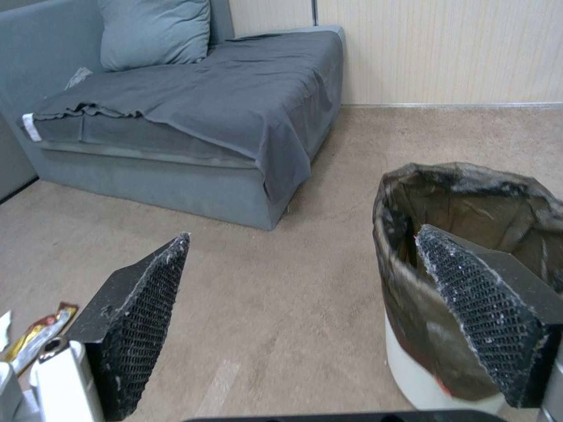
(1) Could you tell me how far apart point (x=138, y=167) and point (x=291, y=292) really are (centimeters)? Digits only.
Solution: 65.4
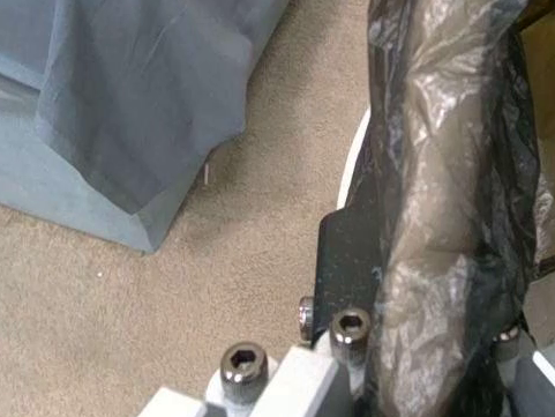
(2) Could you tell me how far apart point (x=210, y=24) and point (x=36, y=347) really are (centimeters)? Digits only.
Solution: 30.4
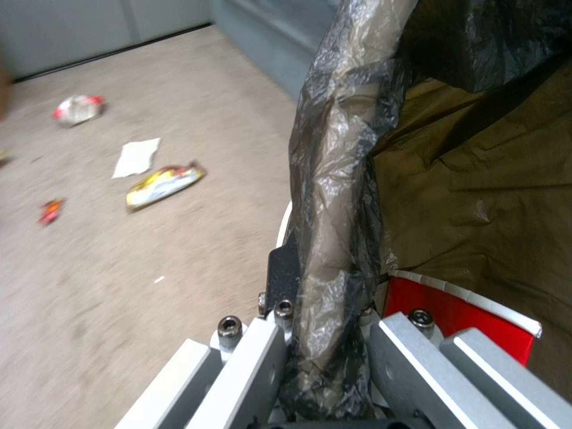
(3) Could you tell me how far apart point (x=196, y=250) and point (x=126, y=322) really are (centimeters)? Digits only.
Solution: 17.2
